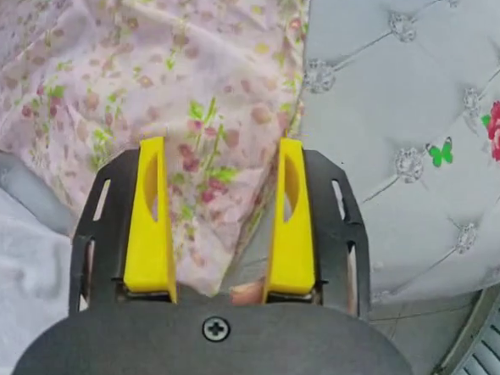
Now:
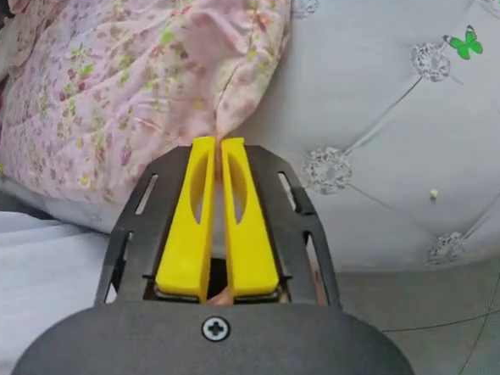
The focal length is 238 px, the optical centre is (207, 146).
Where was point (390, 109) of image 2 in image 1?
[366, 199]
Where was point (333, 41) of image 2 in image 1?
[337, 126]
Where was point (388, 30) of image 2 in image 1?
[384, 128]
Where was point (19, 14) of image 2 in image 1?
out of view
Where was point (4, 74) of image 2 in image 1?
out of view
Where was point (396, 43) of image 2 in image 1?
[387, 142]
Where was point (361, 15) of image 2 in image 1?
[367, 107]
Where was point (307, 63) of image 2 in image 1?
[309, 140]
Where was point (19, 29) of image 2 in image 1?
out of view
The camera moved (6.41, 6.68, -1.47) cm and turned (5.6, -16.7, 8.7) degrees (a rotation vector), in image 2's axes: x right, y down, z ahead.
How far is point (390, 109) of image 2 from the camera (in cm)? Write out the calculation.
Match in image 1: (366, 199)
Lens distortion: too large to triangulate
Estimated depth ≈ 15.1 cm
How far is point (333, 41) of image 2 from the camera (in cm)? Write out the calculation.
Match in image 1: (337, 126)
Lens distortion: too large to triangulate
Estimated depth ≈ 17.8 cm
